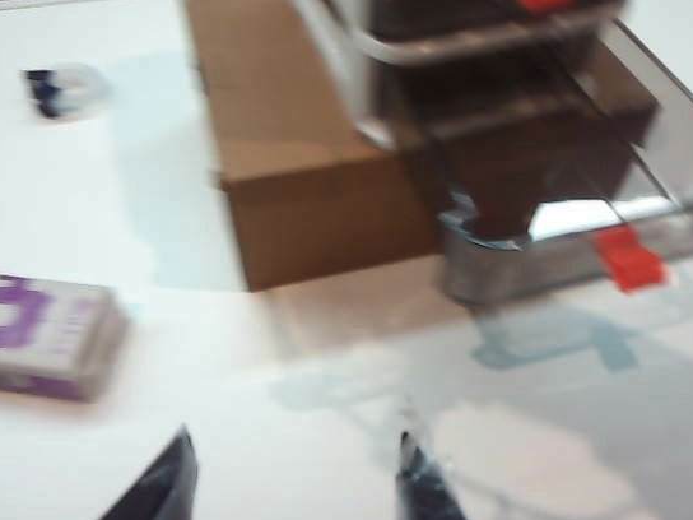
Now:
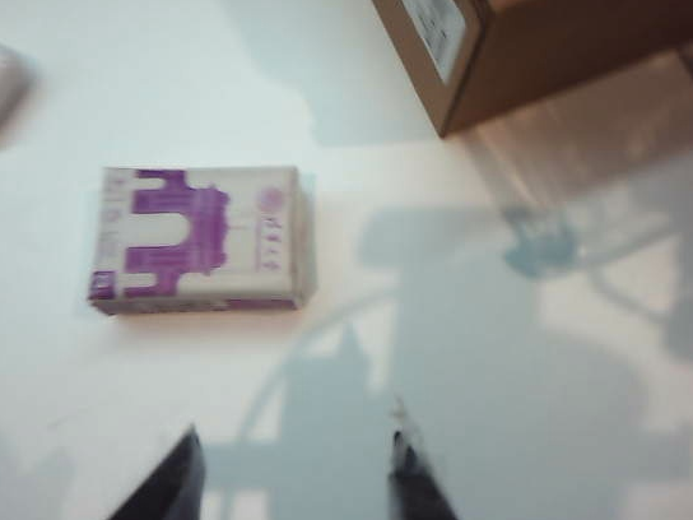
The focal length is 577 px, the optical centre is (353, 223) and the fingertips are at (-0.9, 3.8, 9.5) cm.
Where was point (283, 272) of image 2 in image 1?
[68, 358]
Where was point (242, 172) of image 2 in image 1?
[69, 285]
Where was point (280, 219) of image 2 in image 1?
[79, 320]
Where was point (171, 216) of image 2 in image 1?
[7, 306]
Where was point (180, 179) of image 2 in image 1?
[22, 283]
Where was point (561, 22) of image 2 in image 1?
[299, 205]
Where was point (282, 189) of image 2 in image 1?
[90, 299]
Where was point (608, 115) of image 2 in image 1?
[377, 293]
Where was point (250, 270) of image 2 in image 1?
[44, 353]
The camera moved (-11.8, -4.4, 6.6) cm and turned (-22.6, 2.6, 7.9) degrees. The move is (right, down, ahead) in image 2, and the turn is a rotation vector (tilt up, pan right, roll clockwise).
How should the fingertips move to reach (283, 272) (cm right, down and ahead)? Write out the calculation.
In image 1: (68, 358)
Lens distortion: small
Without the rotation = (68, 358) rotated by (22.6, -2.6, -7.9) degrees = (48, 168)
Parallax in x = 48 - 283 = -235 px
Pixels from centre = 48 - 353 = -305 px
Depth = (focal length · move right - pixels from centre · move ahead) / parallax = (577 · (-11.8) - (-305) · 6.6) / (-235) = (-6808.6 - (-2013)) / (-235) = -4795.6 / (-235) = 20.4 cm
Right of the camera = (x - centre x) · depth / focal length = (283 - 353) · 20.4 / 577 = -2.5 cm
Down from the camera = (y - centre y) · depth / focal length = (272 - 223) · 20.4 / 577 = 1.7 cm
From the fingertips = (right, down, depth) - fingertips = (-2.5, 1.7, 20.4) - (-0.9, 3.8, 9.5) = (-1.6, -2.1, 10.9) cm
Between the fingers? no
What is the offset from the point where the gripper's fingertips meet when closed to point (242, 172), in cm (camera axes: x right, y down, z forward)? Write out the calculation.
In image 1: (69, 285)
Lens distortion: small
Without the rotation = (69, 285) rotated by (22.6, -2.6, -7.9) degrees = (24, 95)
Parallax in x = 24 - 242 = -218 px
Pixels from centre = 24 - 353 = -329 px
Depth = (focal length · move right - pixels from centre · move ahead) / parallax = (577 · (-11.8) - (-329) · 6.6) / (-218) = (-6808.6 - (-2171.4)) / (-218) = -4637.2 / (-218) = 21.3 cm
Right of the camera = (x - centre x) · depth / focal length = (242 - 353) · 21.3 / 577 = -4.1 cm
Down from the camera = (y - centre y) · depth / focal length = (172 - 223) · 21.3 / 577 = -1.9 cm
From the fingertips = (right, down, depth) - fingertips = (-4.1, -1.9, 21.3) - (-0.9, 3.8, 9.5) = (-3.2, -5.7, 11.8) cm
Between the fingers? no
